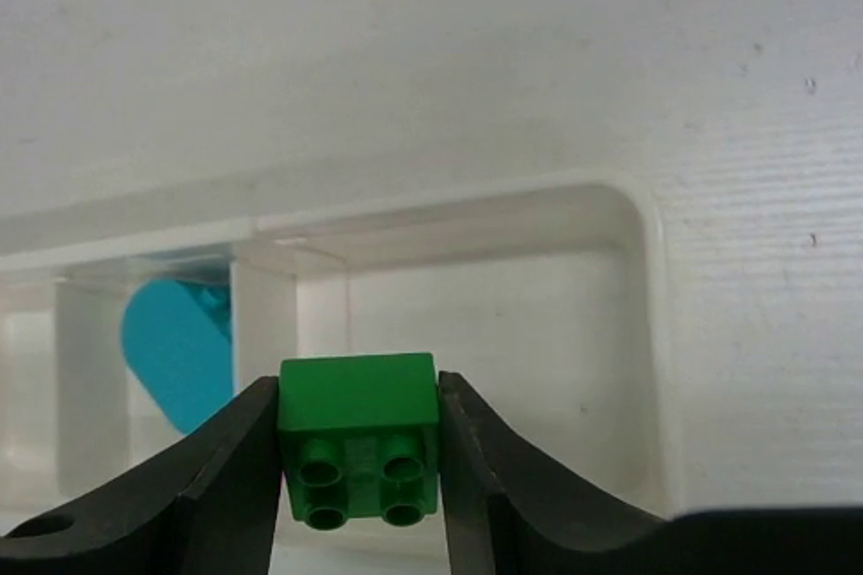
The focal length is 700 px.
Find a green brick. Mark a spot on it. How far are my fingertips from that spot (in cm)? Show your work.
Where the fingertips would meet: pixel (360, 390), depth ≈ 14.9 cm
Green brick: pixel (359, 417), depth ≈ 13.6 cm
Ahead = object depth - fingertip depth = 13.6 - 14.9 = -1.3 cm
Right of the fingertips ≈ 0.0 cm
Down from the fingertips ≈ 0.4 cm
Distance = √(ahead² + right² + down²) = √((-1.3)² + 0.0² + 0.4²) = 1.4 cm
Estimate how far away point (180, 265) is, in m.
0.241
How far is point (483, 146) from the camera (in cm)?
24.0
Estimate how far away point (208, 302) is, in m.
0.247
